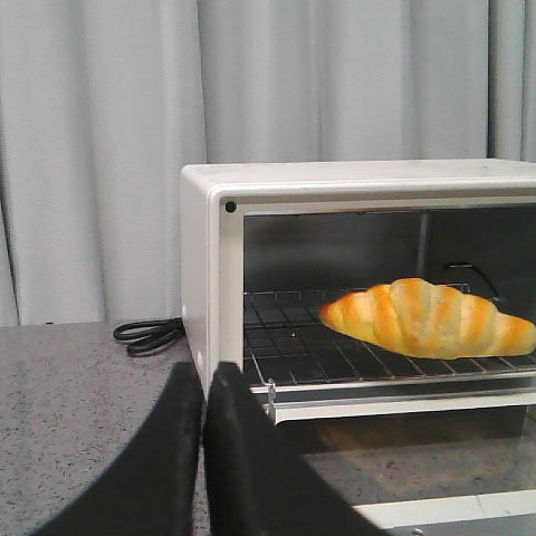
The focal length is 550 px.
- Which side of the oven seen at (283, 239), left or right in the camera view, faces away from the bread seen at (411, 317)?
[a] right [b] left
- [b]
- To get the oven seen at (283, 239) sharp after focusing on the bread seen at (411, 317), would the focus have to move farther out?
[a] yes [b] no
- [a]
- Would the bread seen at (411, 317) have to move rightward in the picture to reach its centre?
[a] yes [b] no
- [b]
